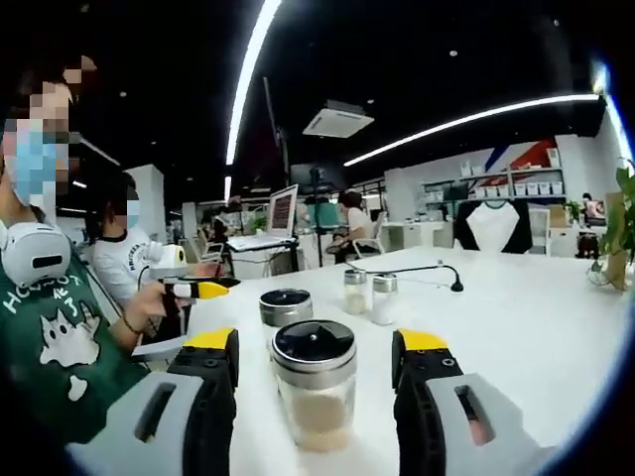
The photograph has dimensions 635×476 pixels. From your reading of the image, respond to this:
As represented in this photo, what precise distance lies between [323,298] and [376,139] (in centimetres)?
447.6

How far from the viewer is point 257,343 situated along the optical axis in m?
0.312

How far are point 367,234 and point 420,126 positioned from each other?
9.402 feet

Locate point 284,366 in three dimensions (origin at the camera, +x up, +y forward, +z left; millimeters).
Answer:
(-77, 109, 18)

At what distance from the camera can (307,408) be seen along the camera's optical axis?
10.9cm

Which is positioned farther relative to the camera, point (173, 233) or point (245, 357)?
point (173, 233)

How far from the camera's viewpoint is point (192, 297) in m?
0.315

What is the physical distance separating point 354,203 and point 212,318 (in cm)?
224.7

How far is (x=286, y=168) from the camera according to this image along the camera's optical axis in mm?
1049

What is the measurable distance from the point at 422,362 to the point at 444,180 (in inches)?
223.69

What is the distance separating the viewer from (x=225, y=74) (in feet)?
5.682

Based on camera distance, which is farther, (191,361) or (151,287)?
(151,287)

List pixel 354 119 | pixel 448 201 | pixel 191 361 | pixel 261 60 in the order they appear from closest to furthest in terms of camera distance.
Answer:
1. pixel 191 361
2. pixel 261 60
3. pixel 354 119
4. pixel 448 201

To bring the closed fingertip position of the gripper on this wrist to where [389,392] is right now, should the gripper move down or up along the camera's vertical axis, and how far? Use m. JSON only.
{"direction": "down", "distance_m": 0.117}

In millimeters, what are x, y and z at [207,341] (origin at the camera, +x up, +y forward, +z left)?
(-54, 89, 55)

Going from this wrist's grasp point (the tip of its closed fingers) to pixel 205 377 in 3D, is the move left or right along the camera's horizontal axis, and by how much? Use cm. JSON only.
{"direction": "left", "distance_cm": 5.5}

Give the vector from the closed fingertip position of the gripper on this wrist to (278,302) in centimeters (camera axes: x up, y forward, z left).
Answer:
(-0.6, 6.4, 4.6)

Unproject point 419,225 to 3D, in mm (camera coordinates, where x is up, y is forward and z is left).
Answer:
(205, 3071, -1675)

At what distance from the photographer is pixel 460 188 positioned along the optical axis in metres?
2.980

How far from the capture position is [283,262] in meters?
2.100

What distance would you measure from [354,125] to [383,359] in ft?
11.465

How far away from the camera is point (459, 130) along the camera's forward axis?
10.999ft

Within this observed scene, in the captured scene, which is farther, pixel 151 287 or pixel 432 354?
pixel 151 287

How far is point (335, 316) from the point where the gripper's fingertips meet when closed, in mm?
295

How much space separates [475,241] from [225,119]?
11.410 ft

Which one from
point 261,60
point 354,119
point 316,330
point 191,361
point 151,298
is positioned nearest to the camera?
point 191,361

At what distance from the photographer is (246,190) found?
5.034 meters
